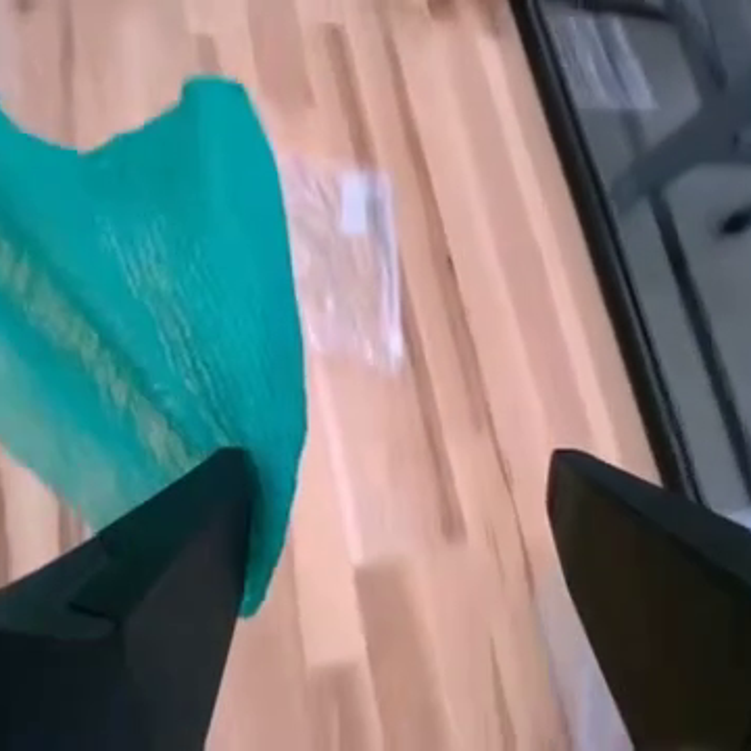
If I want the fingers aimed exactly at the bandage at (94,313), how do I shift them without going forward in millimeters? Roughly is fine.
left by 57 / up by 21

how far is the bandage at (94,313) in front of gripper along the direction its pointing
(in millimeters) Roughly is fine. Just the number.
26

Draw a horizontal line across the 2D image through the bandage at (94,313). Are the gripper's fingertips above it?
no

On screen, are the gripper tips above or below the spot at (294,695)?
above

